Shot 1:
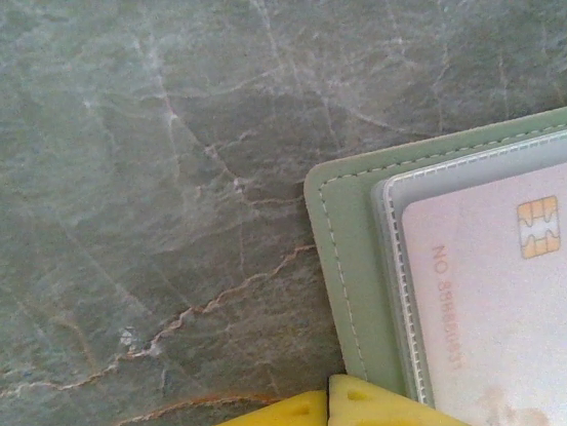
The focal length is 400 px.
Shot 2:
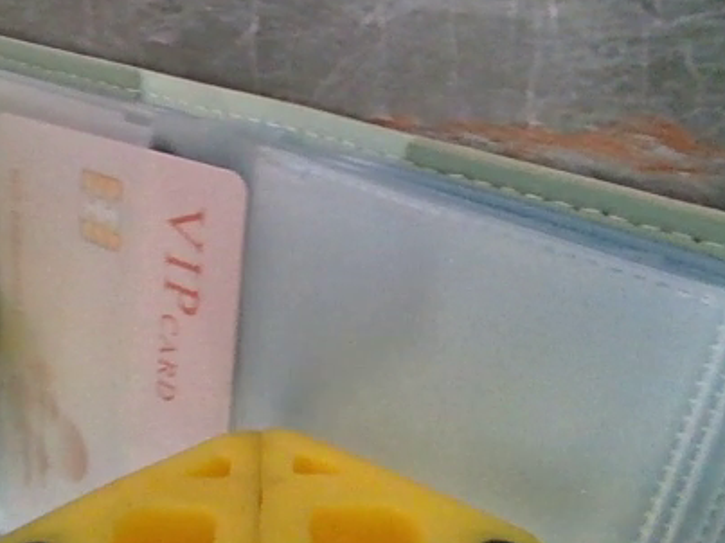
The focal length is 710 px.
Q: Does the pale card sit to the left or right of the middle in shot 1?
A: Right
